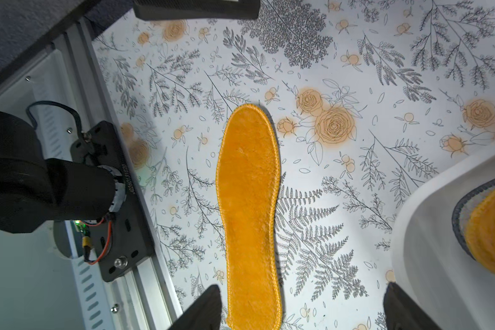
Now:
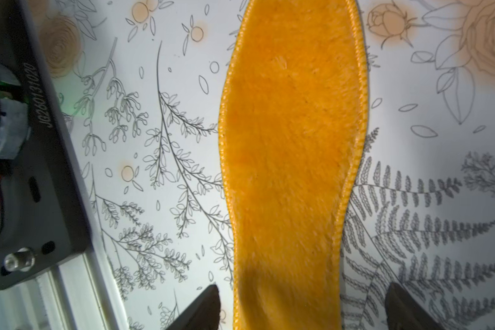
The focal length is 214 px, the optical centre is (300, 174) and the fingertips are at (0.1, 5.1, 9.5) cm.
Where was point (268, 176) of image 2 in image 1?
[238, 200]
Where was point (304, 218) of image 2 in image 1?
[254, 216]
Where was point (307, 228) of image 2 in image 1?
[255, 220]
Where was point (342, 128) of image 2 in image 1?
[267, 174]
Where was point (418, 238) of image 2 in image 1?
[307, 219]
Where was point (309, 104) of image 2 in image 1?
[253, 166]
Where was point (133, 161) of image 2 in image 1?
[175, 204]
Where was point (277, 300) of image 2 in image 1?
[245, 258]
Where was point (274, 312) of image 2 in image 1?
[244, 264]
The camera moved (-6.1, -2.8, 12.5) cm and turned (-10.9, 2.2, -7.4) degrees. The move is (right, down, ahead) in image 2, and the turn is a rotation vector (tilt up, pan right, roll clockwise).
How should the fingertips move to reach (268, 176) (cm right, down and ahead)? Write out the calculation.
Match in image 1: (238, 200)
Lens distortion: small
Without the rotation = (238, 200) rotated by (10.9, -2.2, 7.4) degrees = (229, 150)
Parallax in x = 229 - 268 = -39 px
Pixels from centre = 229 - 300 = -71 px
Depth = (focal length * move right - pixels from centre * move ahead) / parallax = (214 * (-6.1) - (-71) * 12.5) / (-39) = (-1305.4 - (-887.5)) / (-39) = -417.9 / (-39) = 10.7 cm
Right of the camera = (x - centre x) * depth / focal length = (268 - 300) * 10.7 / 214 = -1.6 cm
Down from the camera = (y - centre y) * depth / focal length = (176 - 174) * 10.7 / 214 = 0.1 cm
Offset = (right, down, depth) - fingertips = (-1.6, 0.1, 10.7) - (0.1, 5.1, 9.5) = (-1.7, -5.0, 1.2) cm
Between the fingers? no
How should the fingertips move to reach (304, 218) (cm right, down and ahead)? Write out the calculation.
Match in image 1: (254, 216)
Lens distortion: small
Without the rotation = (254, 216) rotated by (10.9, -2.2, 7.4) degrees = (244, 168)
Parallax in x = 244 - 304 = -60 px
Pixels from centre = 244 - 300 = -56 px
Depth = (focal length * move right - pixels from centre * move ahead) / parallax = (214 * (-6.1) - (-56) * 12.5) / (-60) = (-1305.4 - (-700)) / (-60) = -605.4 / (-60) = 10.1 cm
Right of the camera ≈ 0.2 cm
Down from the camera ≈ 1.9 cm
Offset = (right, down, depth) - fingertips = (0.2, 1.9, 10.1) - (0.1, 5.1, 9.5) = (0.1, -3.2, 0.6) cm
Between the fingers? no
